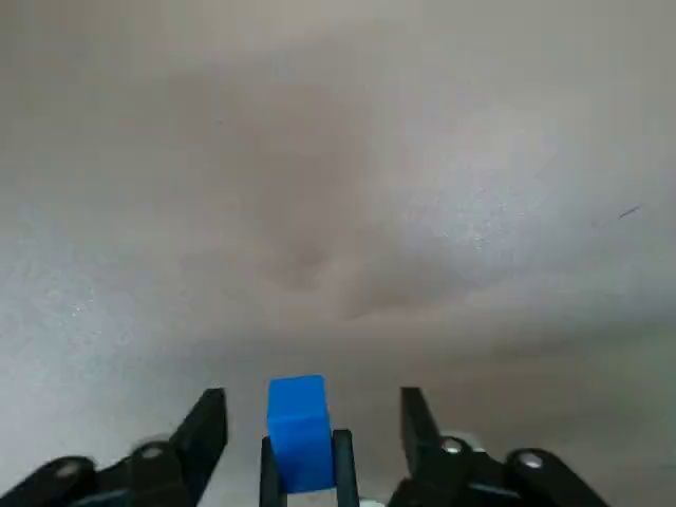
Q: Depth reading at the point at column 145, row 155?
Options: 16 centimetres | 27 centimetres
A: 16 centimetres
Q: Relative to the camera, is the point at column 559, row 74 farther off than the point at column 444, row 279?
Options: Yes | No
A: No
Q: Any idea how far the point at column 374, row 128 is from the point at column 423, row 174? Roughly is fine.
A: 3 centimetres
